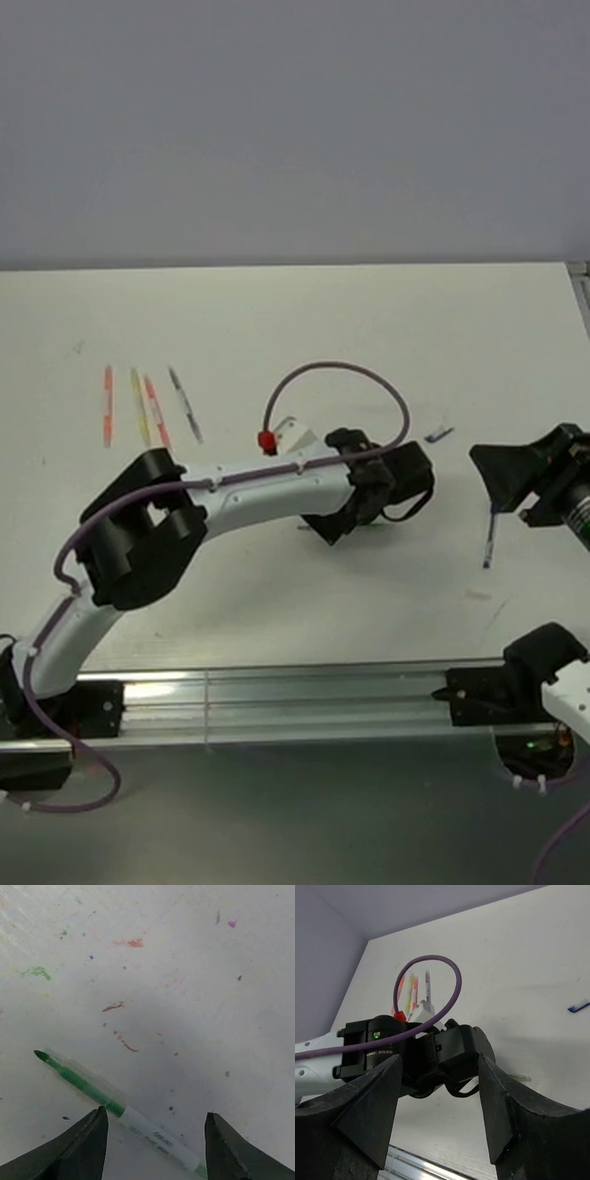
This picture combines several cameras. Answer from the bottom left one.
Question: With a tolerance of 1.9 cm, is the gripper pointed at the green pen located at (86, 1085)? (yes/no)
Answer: no

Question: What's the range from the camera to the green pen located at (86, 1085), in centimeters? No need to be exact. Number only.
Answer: 16

